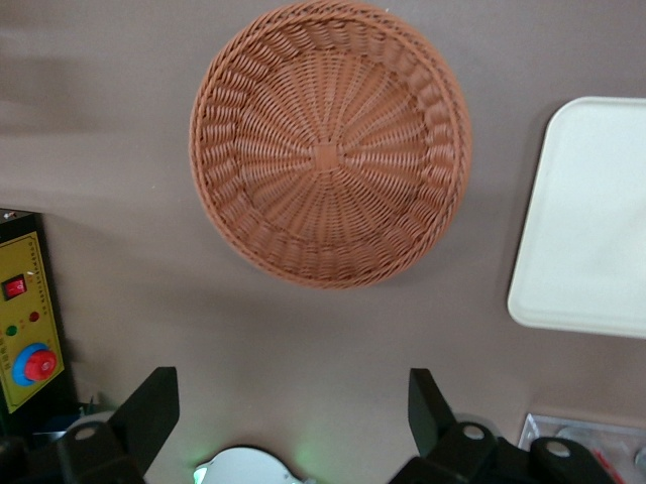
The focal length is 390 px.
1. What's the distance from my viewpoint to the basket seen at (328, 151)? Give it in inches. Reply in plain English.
The basket seen at (328, 151) sits 17.5 inches from the camera.
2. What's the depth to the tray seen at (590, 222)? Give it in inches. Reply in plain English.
From where the picture was taken, the tray seen at (590, 222) is about 17.3 inches away.
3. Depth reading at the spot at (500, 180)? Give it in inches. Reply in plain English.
As far as I can tell, the spot at (500, 180) is 17.3 inches from the camera.
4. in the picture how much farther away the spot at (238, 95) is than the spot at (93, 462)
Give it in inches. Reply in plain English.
Along the optical axis, the spot at (238, 95) is offset behind the spot at (93, 462) by 13.1 inches.
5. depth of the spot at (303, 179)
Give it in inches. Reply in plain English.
The distance from the camera to the spot at (303, 179) is 18.1 inches.
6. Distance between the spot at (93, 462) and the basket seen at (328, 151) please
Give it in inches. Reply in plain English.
Straight-line distance, the spot at (93, 462) to the basket seen at (328, 151): 15.4 inches.
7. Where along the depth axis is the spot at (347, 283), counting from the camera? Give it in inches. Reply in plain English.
Looking through the camera, the spot at (347, 283) is about 17.7 inches away.
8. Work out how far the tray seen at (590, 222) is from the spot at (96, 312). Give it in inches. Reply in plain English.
The tray seen at (590, 222) and the spot at (96, 312) sit about 26.5 inches from each other.
